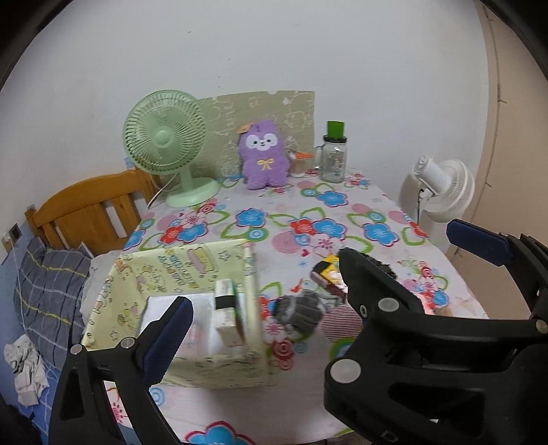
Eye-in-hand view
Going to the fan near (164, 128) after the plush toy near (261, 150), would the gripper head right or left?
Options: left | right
left
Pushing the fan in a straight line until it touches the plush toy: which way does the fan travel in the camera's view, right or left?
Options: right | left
right
